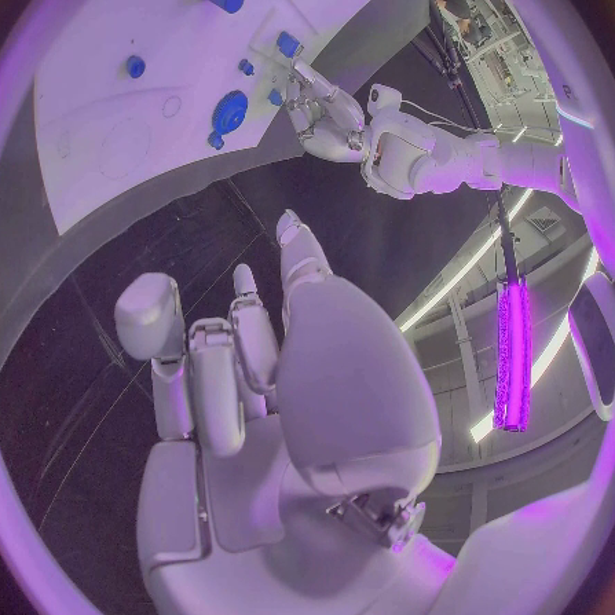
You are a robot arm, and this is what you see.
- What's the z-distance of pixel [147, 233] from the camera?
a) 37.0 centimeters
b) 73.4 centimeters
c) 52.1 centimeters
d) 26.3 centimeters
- c
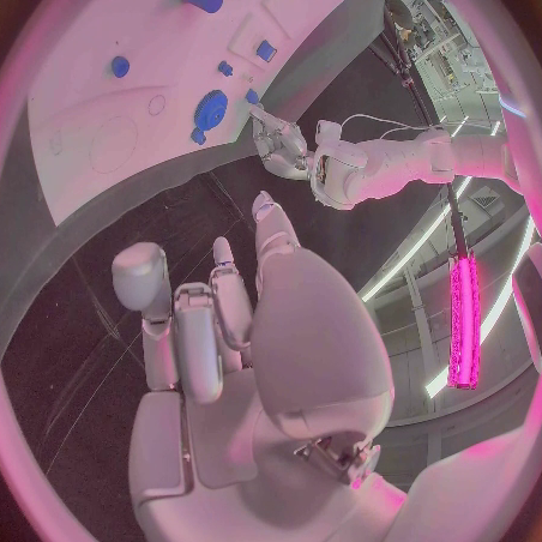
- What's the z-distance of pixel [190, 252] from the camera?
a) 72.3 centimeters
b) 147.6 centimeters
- a
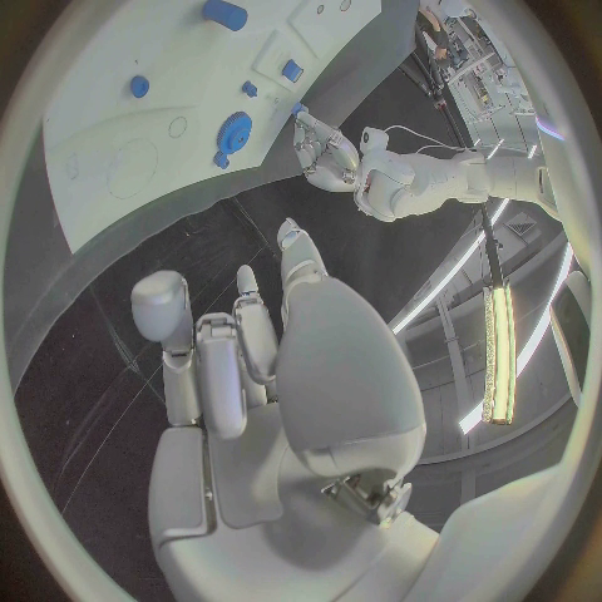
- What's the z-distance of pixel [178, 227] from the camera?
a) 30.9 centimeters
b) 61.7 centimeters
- b
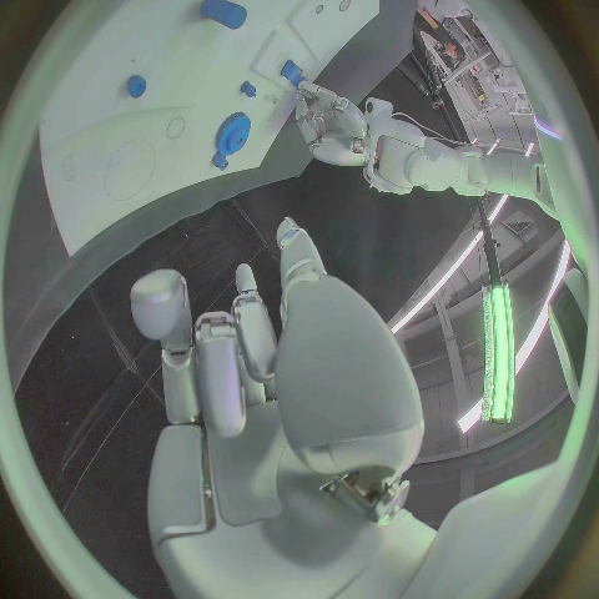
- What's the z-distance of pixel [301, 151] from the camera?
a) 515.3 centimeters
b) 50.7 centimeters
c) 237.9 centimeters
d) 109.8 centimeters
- b
